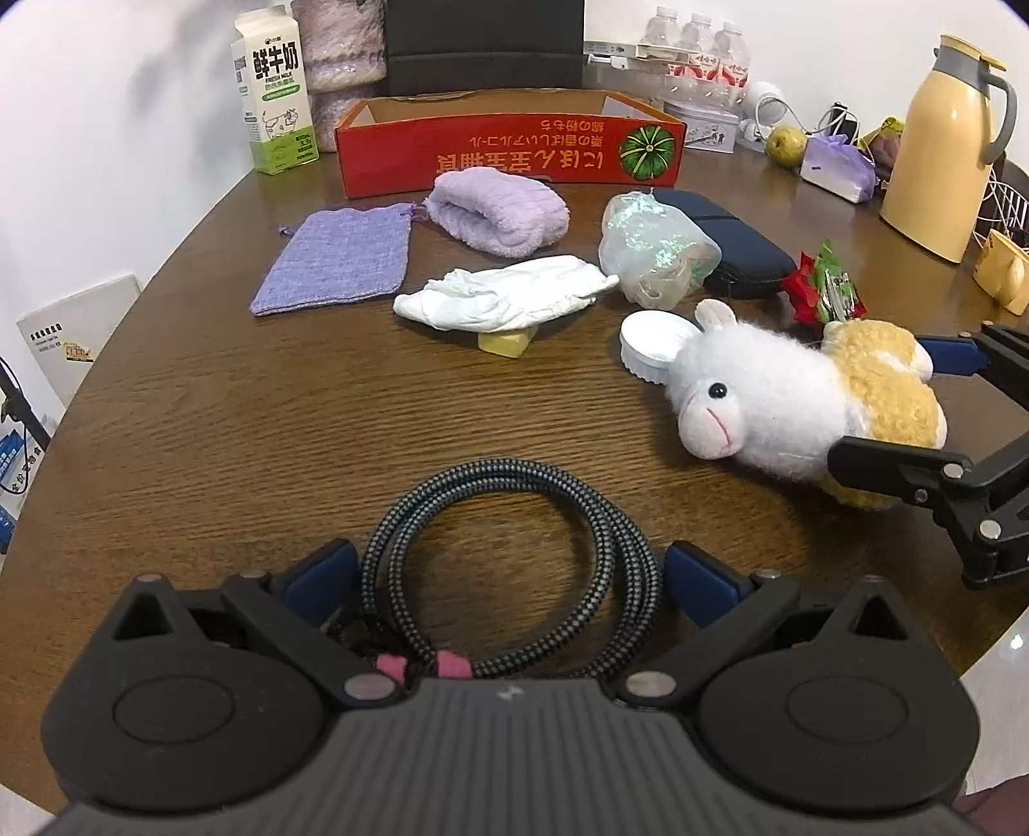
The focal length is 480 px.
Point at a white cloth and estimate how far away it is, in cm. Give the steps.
Position in the image: (534, 291)
Edge pixels: (394, 311), (617, 282)
Apparent size = sqrt((617 - 394)^2 + (311 - 282)^2) = 225 px
Actual size ≈ 11.3 cm
Distance from the camera = focal length * actual size / apparent size = 480 * 11.3 / 225 = 24.1 cm
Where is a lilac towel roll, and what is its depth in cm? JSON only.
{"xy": [509, 216], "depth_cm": 26.3}
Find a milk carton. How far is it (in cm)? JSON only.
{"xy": [265, 53], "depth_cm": 37.5}
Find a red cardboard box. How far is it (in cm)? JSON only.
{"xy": [548, 134], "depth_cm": 36.5}
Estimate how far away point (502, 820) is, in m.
0.04
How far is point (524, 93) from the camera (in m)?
0.51
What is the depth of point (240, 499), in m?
0.17
